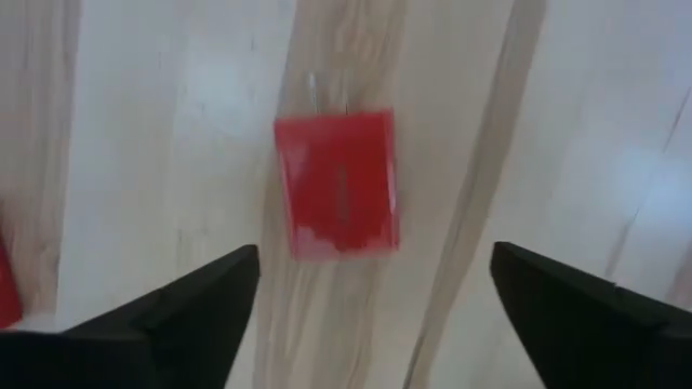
Do you know how wide the red block located at (335, 147) is?
0.043 meters
What's the z-distance of the red block located at (335, 147) from the camera?
0.131 meters
